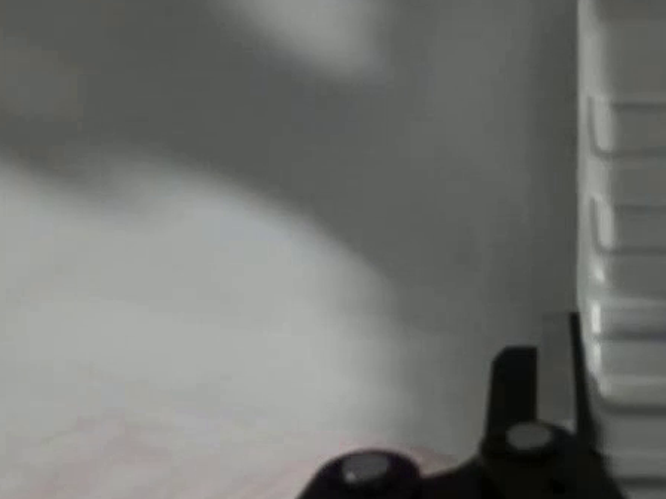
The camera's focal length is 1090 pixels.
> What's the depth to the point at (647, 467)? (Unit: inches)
The point at (647, 467) sits about 5.3 inches away.
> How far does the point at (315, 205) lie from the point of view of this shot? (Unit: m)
0.179 metres or so.
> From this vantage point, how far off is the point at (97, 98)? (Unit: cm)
It's roughly 17.1 centimetres from the lens.
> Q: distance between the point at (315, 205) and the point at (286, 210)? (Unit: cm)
Around 0.5 centimetres.
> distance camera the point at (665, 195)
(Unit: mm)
Roughly 126 millimetres.
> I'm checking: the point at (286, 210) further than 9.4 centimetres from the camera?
Yes.
